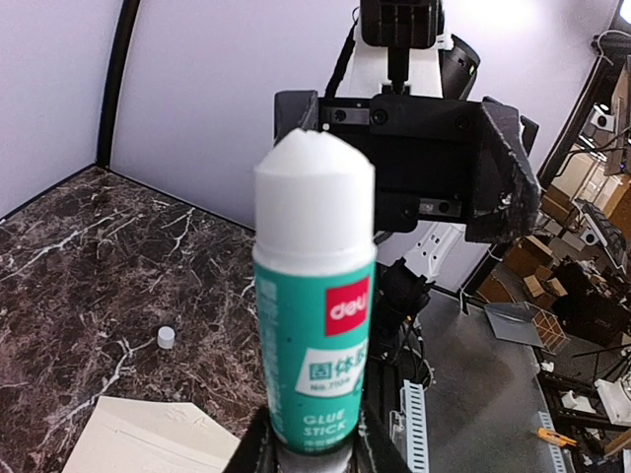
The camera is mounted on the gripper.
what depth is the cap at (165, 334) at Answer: 422 mm
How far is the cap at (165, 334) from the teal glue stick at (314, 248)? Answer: 435 mm
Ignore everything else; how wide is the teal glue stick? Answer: 21 mm
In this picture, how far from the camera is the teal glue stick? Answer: 56 mm
